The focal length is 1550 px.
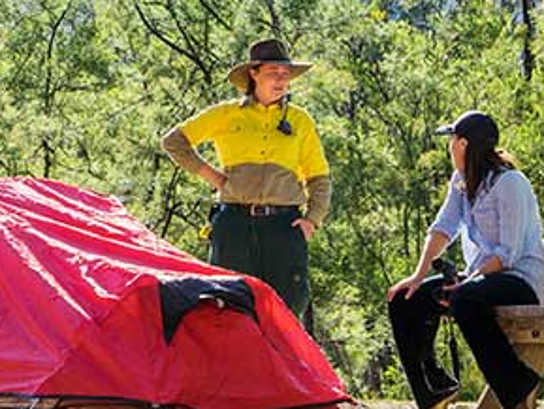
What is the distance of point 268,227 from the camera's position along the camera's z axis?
25.4 feet

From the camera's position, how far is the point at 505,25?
24.2m

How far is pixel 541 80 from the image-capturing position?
2265 cm

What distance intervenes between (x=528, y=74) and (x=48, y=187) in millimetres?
17731

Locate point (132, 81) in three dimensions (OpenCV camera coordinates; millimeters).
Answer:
(-2137, -1878, 23854)

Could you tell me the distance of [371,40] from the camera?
75.7 ft

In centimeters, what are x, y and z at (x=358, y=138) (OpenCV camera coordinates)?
(125, -95, 2244)

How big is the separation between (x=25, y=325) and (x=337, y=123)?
1502cm

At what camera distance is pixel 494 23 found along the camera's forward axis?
23.9 m

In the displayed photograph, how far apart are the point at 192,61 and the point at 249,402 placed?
17941 millimetres

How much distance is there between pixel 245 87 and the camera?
26.5ft

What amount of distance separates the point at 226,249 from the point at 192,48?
16.5 metres

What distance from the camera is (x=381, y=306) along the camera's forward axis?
22.9m

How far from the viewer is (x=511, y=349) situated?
691 centimetres

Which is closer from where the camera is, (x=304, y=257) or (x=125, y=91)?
(x=304, y=257)

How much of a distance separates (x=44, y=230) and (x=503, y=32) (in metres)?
17.4

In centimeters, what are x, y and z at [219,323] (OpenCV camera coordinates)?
(-23, 51, 680)

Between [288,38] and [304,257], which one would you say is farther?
[288,38]

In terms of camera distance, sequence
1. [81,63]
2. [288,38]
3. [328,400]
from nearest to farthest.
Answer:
1. [328,400]
2. [288,38]
3. [81,63]

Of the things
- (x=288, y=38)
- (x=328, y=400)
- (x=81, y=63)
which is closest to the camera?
(x=328, y=400)

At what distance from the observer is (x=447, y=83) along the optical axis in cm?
2239

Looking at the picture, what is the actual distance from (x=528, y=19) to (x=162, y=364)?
18786 millimetres
